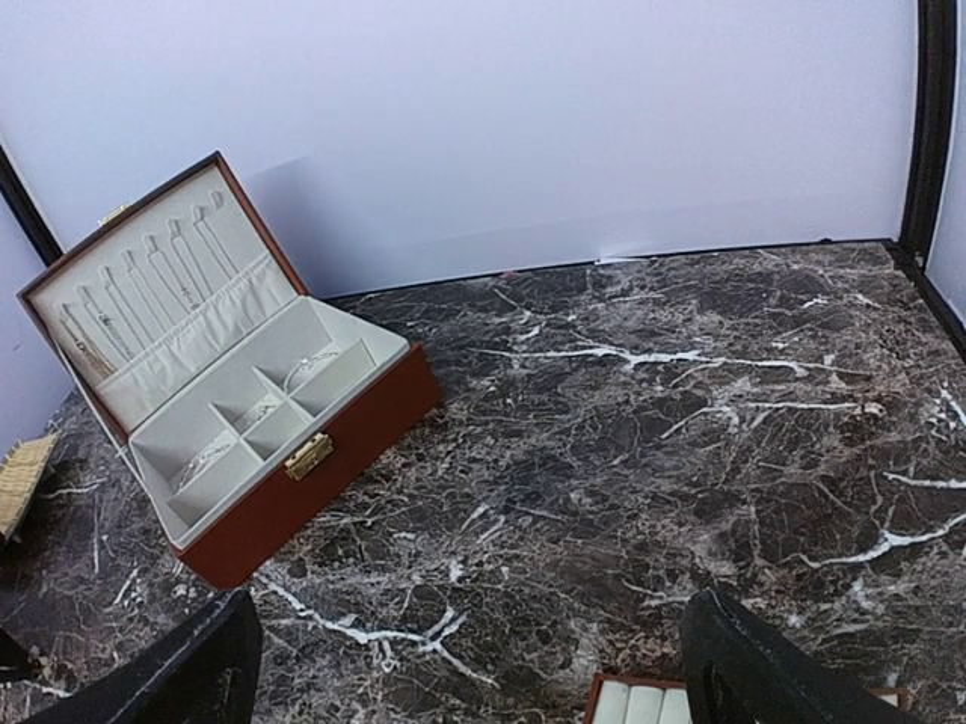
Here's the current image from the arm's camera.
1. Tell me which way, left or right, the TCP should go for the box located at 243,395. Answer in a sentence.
The answer is left.
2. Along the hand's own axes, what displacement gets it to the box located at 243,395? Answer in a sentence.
Go 21.8 cm left, 14.1 cm down and 34.2 cm forward.
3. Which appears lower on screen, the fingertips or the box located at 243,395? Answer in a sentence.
In the camera image, the fingertips appear lower than the box located at 243,395.
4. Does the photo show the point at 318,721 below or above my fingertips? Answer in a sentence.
In the photo, the point at 318,721 is below the fingertips.
